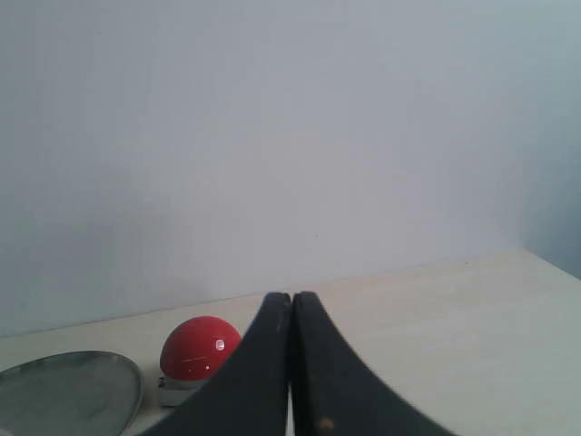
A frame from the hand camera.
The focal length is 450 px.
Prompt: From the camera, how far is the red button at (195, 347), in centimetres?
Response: 47.3

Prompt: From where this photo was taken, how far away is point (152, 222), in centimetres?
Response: 64.8

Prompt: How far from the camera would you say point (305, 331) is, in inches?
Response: 3.7

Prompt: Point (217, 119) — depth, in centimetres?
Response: 60.7

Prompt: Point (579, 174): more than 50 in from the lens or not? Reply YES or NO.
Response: NO.

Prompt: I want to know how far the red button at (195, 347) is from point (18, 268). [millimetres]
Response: 350

